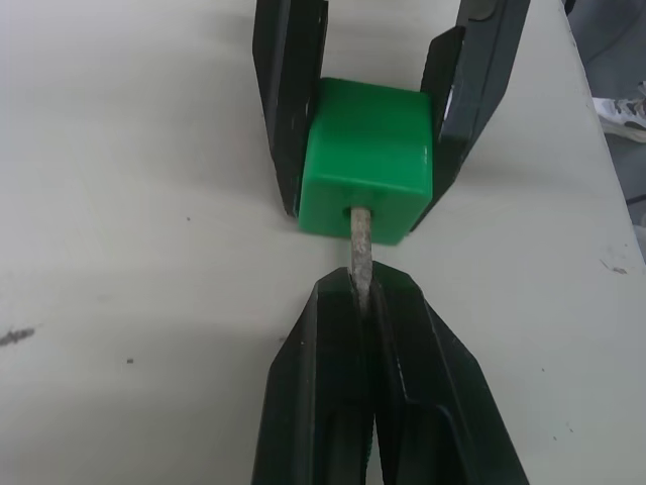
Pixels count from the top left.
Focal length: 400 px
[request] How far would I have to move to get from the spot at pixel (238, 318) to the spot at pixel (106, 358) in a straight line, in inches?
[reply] 1.1 inches
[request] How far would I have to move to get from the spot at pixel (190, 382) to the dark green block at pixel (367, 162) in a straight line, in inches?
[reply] 2.3 inches
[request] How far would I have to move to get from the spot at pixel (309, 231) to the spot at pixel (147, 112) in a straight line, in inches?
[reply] 2.3 inches
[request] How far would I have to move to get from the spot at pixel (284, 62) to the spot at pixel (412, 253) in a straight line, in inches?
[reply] 2.1 inches
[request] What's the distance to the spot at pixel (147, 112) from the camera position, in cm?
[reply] 11.2 centimeters
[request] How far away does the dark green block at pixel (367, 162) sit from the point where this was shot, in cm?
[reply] 7.9 centimeters
